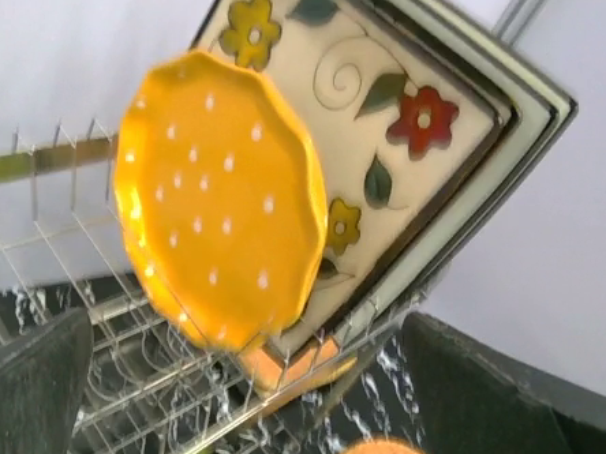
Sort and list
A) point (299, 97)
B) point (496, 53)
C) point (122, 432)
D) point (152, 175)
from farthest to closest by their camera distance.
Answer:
point (122, 432) > point (152, 175) > point (299, 97) > point (496, 53)

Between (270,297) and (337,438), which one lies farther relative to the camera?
(337,438)

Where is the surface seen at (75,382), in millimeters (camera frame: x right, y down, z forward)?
(-56, 38, 124)

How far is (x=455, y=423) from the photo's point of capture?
0.369 feet

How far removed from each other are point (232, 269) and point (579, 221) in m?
0.553

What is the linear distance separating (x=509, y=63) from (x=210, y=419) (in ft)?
1.792

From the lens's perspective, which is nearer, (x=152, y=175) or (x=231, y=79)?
(x=231, y=79)

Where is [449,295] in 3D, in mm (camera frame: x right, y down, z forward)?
(242, 114, 900)

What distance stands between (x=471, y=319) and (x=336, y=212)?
1.993ft

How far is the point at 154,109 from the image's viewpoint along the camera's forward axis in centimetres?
37.0

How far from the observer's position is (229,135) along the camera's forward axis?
1.100 feet

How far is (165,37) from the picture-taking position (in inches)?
21.10

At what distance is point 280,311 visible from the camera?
12.92 inches

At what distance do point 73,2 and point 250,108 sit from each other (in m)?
0.257

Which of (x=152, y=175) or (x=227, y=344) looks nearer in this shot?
(x=227, y=344)

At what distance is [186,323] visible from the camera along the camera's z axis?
1.243 ft

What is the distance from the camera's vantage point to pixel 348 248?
1.093 ft

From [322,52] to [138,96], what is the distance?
130mm

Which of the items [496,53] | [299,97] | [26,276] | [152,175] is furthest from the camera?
[26,276]

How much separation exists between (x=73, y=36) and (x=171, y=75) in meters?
0.200

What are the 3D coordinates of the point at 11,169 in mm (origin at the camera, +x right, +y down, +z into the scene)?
(-211, -42, 371)

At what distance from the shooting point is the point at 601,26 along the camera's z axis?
2.260 ft

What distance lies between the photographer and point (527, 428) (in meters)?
0.084
